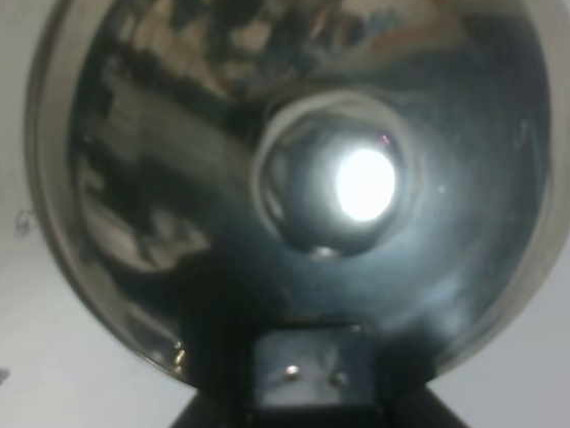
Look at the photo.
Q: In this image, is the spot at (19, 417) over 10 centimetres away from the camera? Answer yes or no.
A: Yes.
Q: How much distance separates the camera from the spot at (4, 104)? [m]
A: The camera is 0.170 metres from the spot at (4, 104).
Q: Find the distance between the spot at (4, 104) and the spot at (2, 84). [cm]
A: I'd say 0.6 centimetres.
